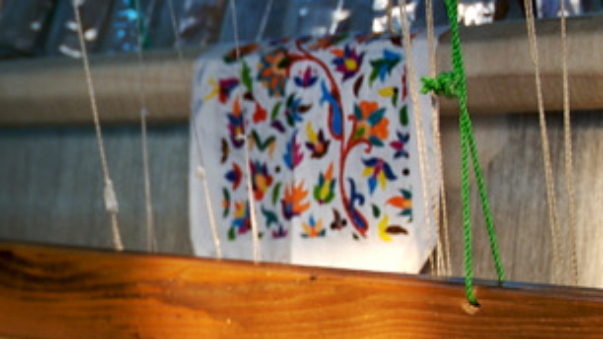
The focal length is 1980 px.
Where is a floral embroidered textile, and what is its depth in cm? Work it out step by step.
Position in the image: (310, 154)
Edges: (196, 71), (434, 241)
Span in the image = sqrt((434 - 196)^2 + (241 - 71)^2) = 292 px
Actual span: about 29.0 cm
Depth = focal length * actual span / span in the image = 1980 * 29.0 / 292 = 196.6 cm
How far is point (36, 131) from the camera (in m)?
2.277
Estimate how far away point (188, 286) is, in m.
1.776
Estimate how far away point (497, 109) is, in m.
1.834
